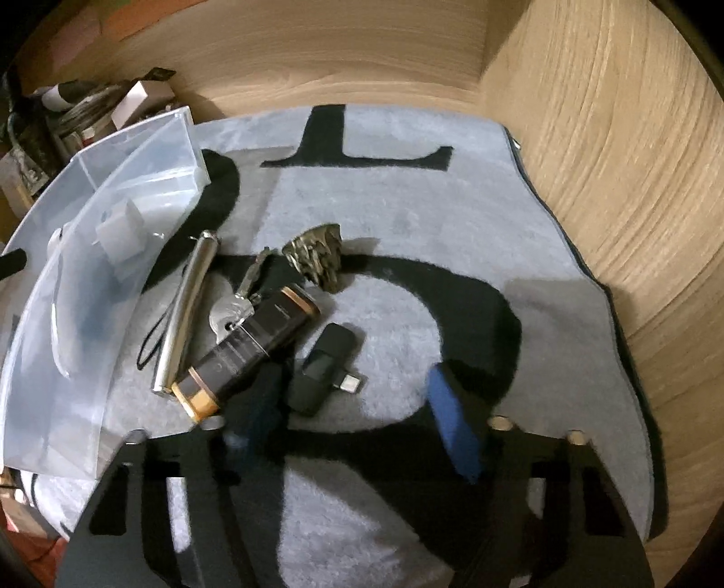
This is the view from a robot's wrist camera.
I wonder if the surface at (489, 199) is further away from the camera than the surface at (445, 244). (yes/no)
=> yes
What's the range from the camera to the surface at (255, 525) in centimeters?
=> ~8.2 centimeters
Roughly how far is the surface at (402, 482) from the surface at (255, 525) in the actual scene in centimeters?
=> ~6.5 centimeters
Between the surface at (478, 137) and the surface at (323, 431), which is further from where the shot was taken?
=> the surface at (478, 137)
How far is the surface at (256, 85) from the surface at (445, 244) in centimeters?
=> ~34.2 centimeters
